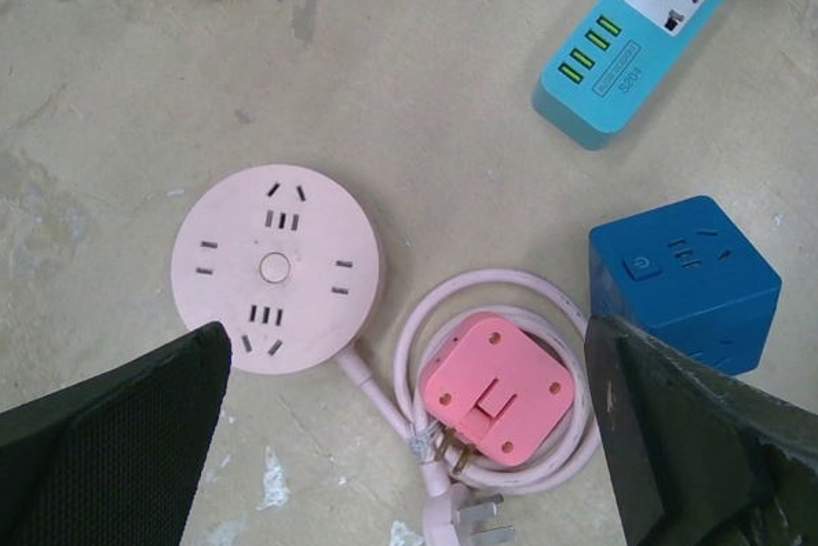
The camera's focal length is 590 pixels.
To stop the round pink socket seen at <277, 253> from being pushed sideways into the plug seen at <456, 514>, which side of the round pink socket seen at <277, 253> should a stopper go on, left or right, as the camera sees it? Right
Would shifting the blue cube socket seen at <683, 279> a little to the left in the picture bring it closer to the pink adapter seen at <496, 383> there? Yes
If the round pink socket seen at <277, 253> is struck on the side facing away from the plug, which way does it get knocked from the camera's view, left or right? Right
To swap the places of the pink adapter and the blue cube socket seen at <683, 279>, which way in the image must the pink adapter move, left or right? Right
